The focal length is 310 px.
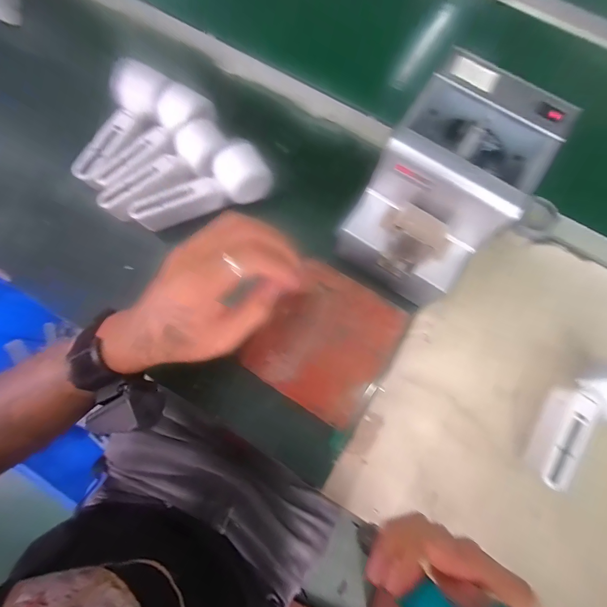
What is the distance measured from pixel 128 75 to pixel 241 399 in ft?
1.315

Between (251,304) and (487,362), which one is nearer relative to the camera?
(251,304)

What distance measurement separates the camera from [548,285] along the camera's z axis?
1.250 ft

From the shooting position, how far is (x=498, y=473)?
1.089 ft

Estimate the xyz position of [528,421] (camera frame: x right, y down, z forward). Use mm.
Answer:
(248, 130, 338)

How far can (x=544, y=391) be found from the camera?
34.4cm

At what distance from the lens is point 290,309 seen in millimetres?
330

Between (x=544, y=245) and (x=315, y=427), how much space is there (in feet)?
1.208

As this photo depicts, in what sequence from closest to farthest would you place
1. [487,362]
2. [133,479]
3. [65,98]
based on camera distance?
[487,362] < [133,479] < [65,98]

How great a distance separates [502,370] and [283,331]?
0.256 metres

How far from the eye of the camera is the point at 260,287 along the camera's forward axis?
0.780 ft

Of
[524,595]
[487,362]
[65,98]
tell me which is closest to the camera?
[524,595]

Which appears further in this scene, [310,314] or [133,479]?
[133,479]

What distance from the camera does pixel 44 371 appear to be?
0.258 m

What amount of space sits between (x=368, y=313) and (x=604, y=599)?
1.240 feet

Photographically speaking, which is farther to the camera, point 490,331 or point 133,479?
point 133,479

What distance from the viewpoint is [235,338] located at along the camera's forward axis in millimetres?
250

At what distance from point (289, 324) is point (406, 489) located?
0.217 metres

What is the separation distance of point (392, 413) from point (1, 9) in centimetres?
77.7

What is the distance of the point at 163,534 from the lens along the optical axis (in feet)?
1.242

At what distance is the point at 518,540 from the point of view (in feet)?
1.080

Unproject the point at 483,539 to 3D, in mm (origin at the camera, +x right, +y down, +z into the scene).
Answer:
(184, 242, 314)

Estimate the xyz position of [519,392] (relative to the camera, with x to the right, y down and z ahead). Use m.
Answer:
(0.245, 0.101, 0.347)
